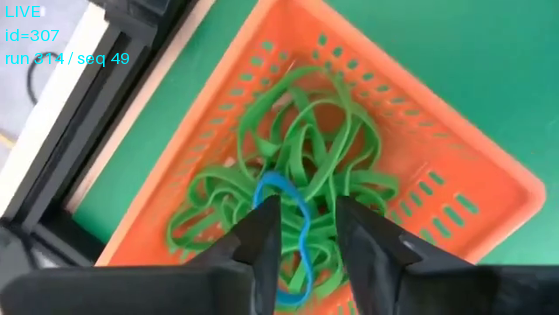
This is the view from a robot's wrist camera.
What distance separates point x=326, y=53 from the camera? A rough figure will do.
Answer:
Approximately 11 cm
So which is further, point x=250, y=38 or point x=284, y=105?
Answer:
Point x=284, y=105
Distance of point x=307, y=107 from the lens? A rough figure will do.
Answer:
Approximately 13 cm
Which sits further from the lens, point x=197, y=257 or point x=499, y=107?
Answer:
Point x=499, y=107
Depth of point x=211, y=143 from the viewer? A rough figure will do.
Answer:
Approximately 12 cm
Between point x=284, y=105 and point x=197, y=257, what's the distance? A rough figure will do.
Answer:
Approximately 9 cm
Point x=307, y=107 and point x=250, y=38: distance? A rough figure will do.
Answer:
Approximately 5 cm
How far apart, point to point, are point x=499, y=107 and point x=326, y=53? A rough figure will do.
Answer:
Approximately 9 cm
